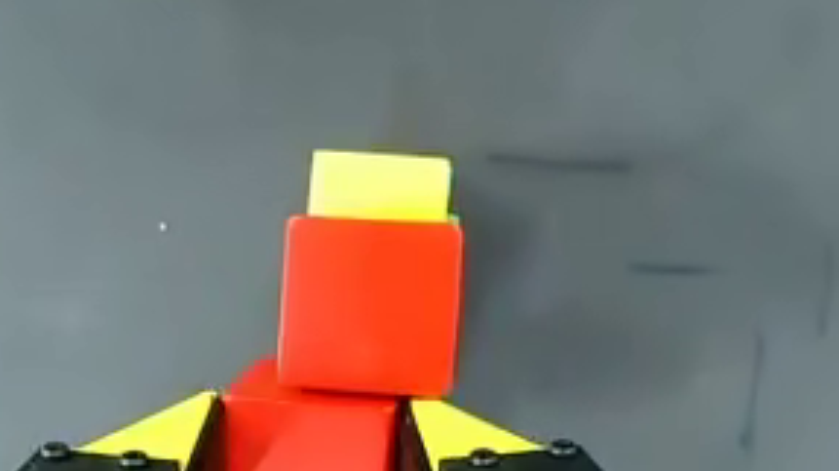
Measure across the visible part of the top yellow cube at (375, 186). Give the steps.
Real size ≈ 3.0 cm
Edge pixels: (312, 183), (449, 190)
Size in pixels = √((449 − 312)² + (190 − 183)²) = 137 px
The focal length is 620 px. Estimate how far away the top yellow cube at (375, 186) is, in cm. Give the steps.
Distance from the camera = focal length × real size ÷ size in pixels = 620 × 3.0 ÷ 137 = 13.6 cm
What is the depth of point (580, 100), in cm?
21.3
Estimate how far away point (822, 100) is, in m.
0.20
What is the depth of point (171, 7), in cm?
24.2
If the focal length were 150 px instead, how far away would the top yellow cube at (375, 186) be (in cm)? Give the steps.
Distance from the camera = focal length × real size ÷ size in pixels = 150 × 3.0 ÷ 137 = 3.3 cm
